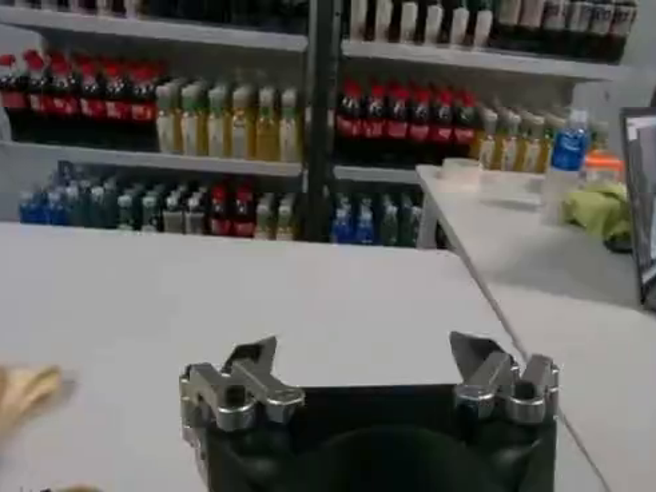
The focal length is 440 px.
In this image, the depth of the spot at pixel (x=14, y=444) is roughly 0.32 m.
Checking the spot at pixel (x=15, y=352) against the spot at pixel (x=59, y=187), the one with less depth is the spot at pixel (x=15, y=352).
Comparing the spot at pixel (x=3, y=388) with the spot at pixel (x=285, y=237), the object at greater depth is the spot at pixel (x=285, y=237).
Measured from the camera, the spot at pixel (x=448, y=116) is 1.35 m away.
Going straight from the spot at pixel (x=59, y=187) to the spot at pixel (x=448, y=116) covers 1.27 m.
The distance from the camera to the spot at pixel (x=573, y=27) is 1.27 m.
